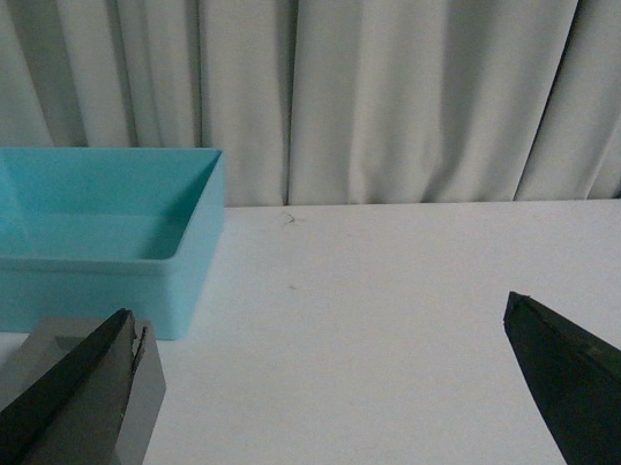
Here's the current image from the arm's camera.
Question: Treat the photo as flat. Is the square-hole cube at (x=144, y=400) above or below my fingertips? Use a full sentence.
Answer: The square-hole cube at (x=144, y=400) appears below the fingertips in the photo.

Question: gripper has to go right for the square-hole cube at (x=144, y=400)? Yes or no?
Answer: no

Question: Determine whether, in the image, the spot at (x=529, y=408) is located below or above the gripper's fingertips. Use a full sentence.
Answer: The spot at (x=529, y=408) appears below the gripper's fingertips in the image.

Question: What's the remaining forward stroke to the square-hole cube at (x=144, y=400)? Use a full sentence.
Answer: Along the tool axis, the square-hole cube at (x=144, y=400) sits beyond the tool tip by 153 millimeters.

